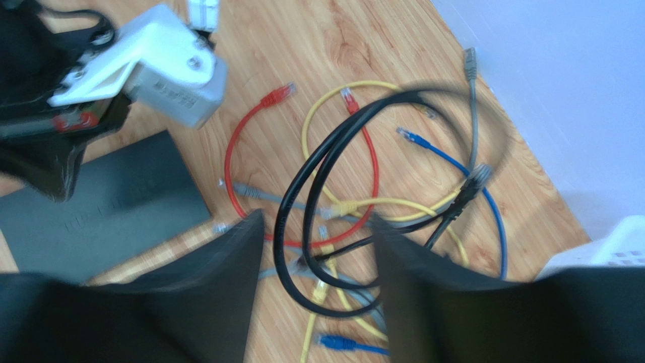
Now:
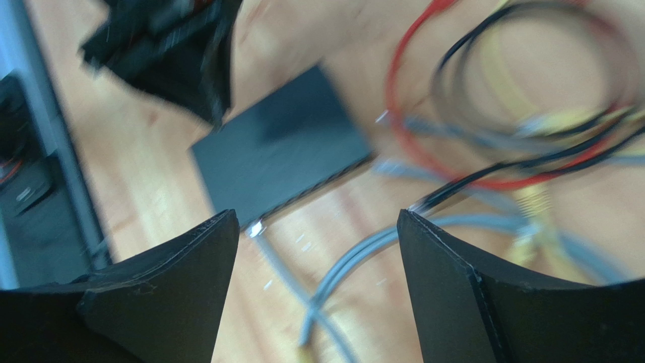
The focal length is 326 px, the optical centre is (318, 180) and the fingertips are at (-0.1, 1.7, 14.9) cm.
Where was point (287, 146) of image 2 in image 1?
[127, 207]
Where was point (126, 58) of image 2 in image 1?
out of view
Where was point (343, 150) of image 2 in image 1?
[186, 213]
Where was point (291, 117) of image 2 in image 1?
[135, 179]
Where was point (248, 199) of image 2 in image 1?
[74, 260]
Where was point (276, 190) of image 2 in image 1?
[112, 250]
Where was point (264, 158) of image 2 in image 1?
[99, 218]
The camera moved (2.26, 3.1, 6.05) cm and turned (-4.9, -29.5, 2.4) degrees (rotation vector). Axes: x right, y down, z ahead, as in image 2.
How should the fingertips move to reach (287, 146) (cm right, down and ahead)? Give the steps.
Same point in image 1: (127, 207)
Lens distortion: small
Corrected for the turn = (127, 207) rotated by (4.9, 29.5, -2.4) degrees = (314, 180)
Parallax in y = 180 - 146 = 34 px
Pixels from centre = 180 - 180 = 0 px
Depth = (focal length * move down - pixels from centre * move ahead) / parallax = (326 * 3.1 - 0 * 6.05) / 34 = (1010.6 - 0) / 34 = 1010.6 / 34 = 29.7 cm
Right of the camera = (x - centre x) * depth / focal length = (287 - 318) * 29.7 / 326 = -2.8 cm
Down from the camera = (y - centre y) * depth / focal length = (146 - 180) * 29.7 / 326 = -3.1 cm
From the fingertips = (right, down, depth) - fingertips = (-2.8, -3.1, 29.7) - (-0.1, 1.7, 14.9) = (-2.7, -4.8, 14.8) cm
If I closed now, would that point be between the fingertips? no
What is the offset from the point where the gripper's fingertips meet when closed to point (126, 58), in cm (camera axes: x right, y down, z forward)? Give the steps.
Same point in image 1: out of view, so can't triangulate
Depth by eye ≈ 18.9 cm
Right of the camera ≈ -11.3 cm
Down from the camera ≈ -7.2 cm
From the fingertips = (right, down, depth) - fingertips = (-11.3, -7.2, 18.9) - (-0.1, 1.7, 14.9) = (-11.2, -8.9, 4.0) cm
If I closed now, would that point be between the fingertips? no
